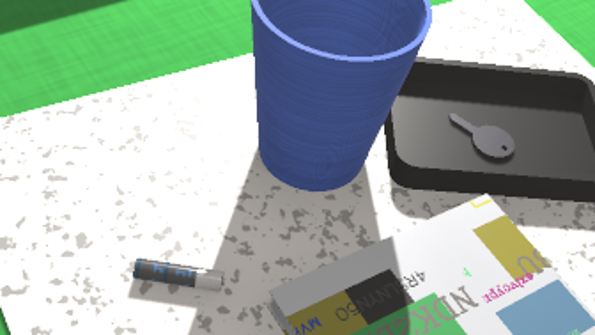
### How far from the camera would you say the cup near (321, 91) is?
38.0 centimeters.

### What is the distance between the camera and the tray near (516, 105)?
52.0 centimeters.

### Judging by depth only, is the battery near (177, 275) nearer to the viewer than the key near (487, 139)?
Yes.

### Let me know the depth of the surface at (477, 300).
40.0 centimeters.

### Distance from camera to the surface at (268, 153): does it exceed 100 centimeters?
No.

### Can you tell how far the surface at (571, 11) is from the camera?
61.0 centimeters.

